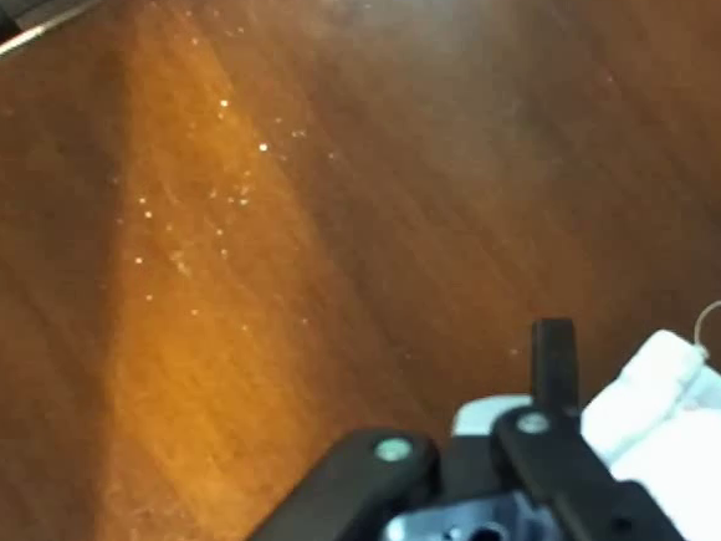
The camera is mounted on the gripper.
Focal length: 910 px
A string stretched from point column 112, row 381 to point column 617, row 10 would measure 0.133 meters.
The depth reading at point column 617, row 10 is 0.199 meters.
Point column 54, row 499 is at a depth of 0.191 meters.
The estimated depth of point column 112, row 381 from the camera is 0.195 meters.
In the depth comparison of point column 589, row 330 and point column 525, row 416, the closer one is point column 525, row 416.
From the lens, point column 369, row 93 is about 0.202 meters away.
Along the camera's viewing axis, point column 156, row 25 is 0.211 meters out.
